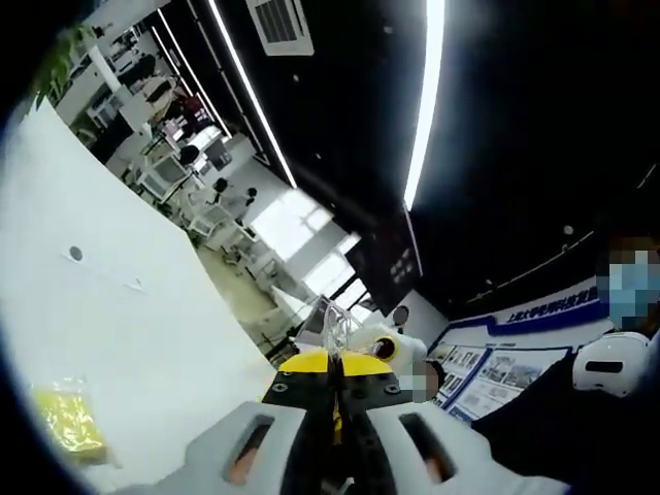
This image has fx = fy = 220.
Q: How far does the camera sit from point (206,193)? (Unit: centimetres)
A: Around 258.0 cm.
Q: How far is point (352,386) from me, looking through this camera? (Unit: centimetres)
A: Roughly 7.1 cm from the viewpoint.
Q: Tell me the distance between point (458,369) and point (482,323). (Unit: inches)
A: Around 34.4 in, point to point.
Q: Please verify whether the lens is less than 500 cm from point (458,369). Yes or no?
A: Yes.
